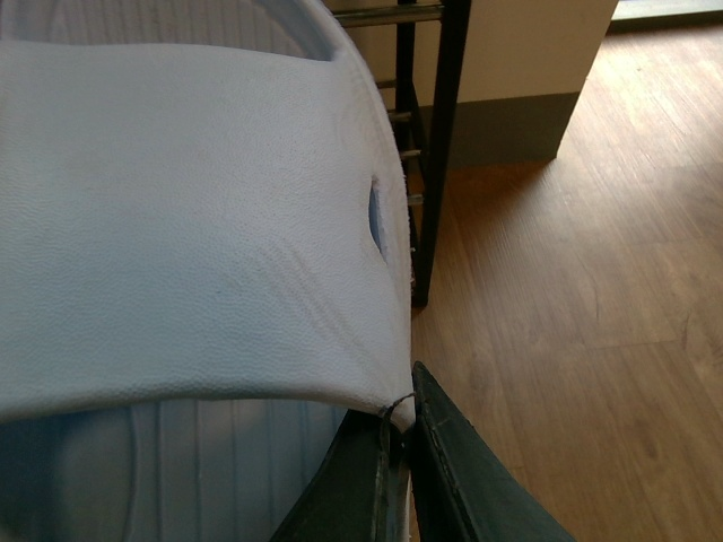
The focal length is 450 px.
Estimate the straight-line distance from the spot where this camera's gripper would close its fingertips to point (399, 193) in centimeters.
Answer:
4.4

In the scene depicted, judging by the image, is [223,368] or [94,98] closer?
[223,368]

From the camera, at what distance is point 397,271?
0.312ft

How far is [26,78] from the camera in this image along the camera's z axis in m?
0.086

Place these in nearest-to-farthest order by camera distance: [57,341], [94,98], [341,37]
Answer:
1. [57,341]
2. [94,98]
3. [341,37]

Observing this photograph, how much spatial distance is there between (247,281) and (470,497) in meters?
0.044

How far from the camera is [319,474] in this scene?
0.213 feet

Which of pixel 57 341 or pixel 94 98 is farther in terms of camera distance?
pixel 94 98

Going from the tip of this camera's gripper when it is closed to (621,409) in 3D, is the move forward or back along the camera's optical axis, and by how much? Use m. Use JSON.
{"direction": "forward", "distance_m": 0.447}

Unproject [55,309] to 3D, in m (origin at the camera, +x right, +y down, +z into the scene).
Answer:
(-0.043, 0.005, 0.063)

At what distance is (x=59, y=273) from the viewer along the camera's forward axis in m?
0.065

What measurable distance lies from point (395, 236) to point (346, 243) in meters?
0.022

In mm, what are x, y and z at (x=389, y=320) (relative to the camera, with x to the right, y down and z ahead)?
(5, 8, 84)

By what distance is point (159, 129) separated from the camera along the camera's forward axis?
7.8 cm

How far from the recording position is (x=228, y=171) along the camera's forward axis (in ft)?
0.245

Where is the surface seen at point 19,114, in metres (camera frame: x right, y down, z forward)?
(-0.062, -0.029, 0.081)

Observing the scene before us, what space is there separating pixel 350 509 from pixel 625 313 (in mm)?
668

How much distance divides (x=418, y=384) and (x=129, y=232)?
54 millimetres

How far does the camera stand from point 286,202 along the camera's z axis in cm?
7.5

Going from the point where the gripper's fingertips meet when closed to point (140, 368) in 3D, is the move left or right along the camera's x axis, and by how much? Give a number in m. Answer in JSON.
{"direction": "left", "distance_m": 0.038}

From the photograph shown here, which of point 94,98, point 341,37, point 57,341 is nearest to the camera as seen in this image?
point 57,341

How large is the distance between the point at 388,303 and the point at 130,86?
0.064 m

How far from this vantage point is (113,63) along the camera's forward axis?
88mm

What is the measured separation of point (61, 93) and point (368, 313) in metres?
0.071

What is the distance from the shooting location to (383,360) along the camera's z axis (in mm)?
80

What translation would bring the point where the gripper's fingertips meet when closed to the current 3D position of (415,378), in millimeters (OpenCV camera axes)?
(2, -4, -17)

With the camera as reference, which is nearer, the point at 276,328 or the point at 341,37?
the point at 276,328
